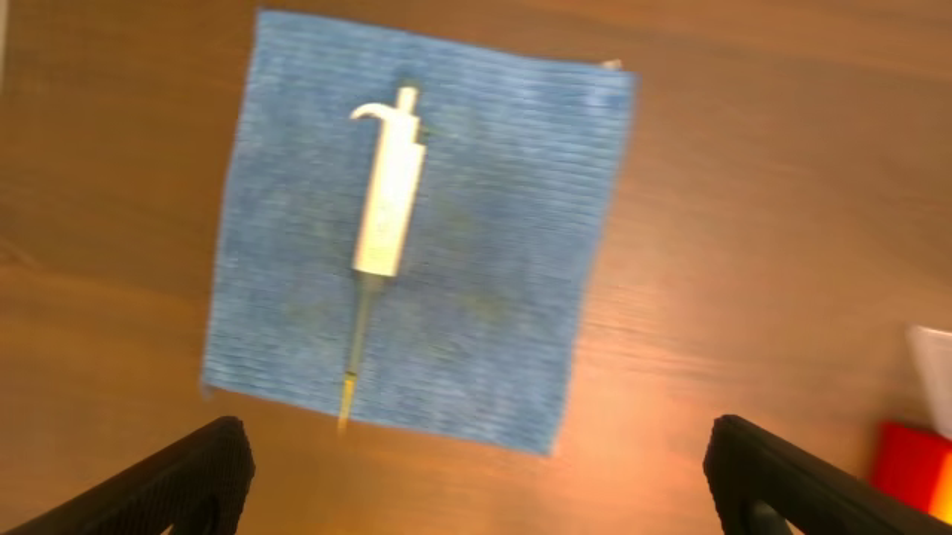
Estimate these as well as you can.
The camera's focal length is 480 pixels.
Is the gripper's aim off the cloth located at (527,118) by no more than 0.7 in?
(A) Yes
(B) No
B
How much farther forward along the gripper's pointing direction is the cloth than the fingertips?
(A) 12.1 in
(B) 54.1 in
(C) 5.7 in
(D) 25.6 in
A
